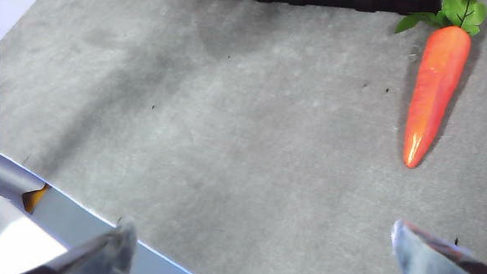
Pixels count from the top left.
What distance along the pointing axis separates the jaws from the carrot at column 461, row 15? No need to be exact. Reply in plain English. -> Counting only the direction the gripper points, the carrot at column 461, row 15 is ahead of the jaw tips by 28 cm.
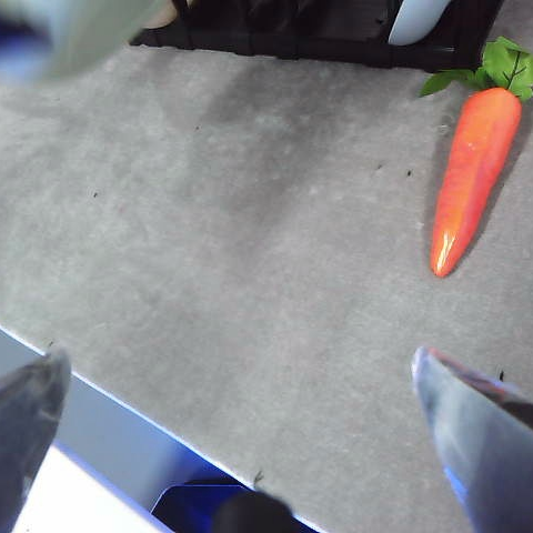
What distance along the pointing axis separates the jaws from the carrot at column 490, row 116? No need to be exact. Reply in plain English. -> Counting only the direction the gripper points, the carrot at column 490, row 116 is ahead of the jaw tips by 24 cm.
